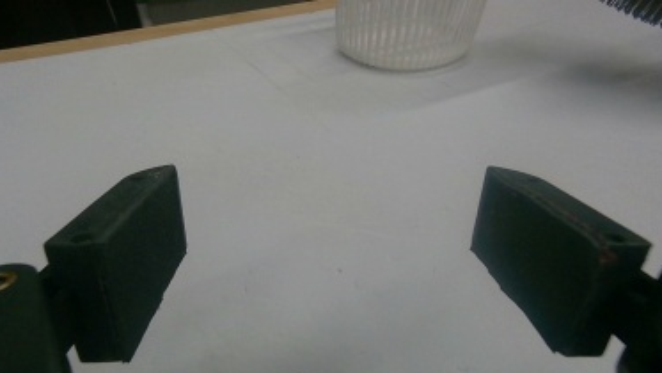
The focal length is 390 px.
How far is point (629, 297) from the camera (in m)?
0.069
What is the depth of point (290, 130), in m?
0.255
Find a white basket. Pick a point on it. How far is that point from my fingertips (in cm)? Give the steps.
Where the fingertips would meet: pixel (328, 196), depth ≈ 10.8 cm
White basket: pixel (398, 34), depth ≈ 30.0 cm
Ahead = object depth - fingertip depth = 30.0 - 10.8 = 19.2 cm
Right of the fingertips ≈ 6.4 cm
Down from the fingertips ≈ -13.5 cm
Total distance = √(ahead² + right² + down²) = √(19.2² + 6.4² + (-13.5)²) = 24.3 cm
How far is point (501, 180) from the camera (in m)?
0.093
